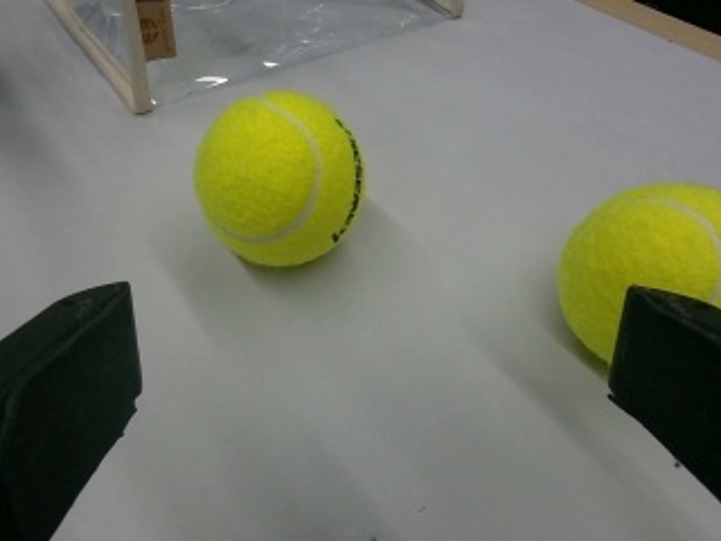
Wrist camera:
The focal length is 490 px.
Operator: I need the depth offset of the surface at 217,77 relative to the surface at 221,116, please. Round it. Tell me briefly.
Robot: Around 13 centimeters deeper.
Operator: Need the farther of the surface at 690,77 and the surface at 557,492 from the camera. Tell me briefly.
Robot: the surface at 690,77
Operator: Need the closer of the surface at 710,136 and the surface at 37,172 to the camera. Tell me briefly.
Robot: The nearer one is the surface at 37,172.
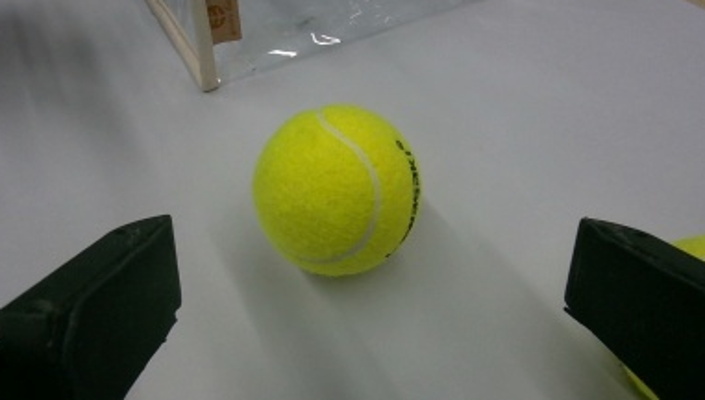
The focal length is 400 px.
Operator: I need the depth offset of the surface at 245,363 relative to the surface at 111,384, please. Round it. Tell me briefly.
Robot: Around 9 centimeters deeper.
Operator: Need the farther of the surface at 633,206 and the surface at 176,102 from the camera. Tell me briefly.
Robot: the surface at 176,102
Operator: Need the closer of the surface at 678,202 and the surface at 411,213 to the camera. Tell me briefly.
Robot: The nearer one is the surface at 411,213.
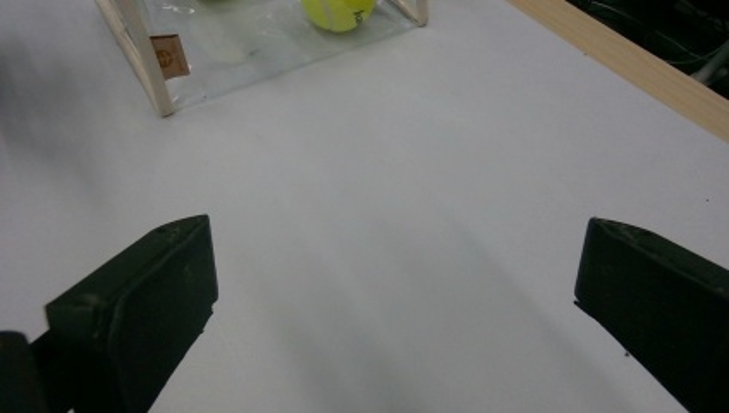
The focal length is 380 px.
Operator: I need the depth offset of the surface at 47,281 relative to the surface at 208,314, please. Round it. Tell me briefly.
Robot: Around 12 centimeters deeper.
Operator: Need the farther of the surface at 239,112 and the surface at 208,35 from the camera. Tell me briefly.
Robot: the surface at 208,35
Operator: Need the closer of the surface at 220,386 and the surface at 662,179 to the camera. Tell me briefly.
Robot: The nearer one is the surface at 220,386.
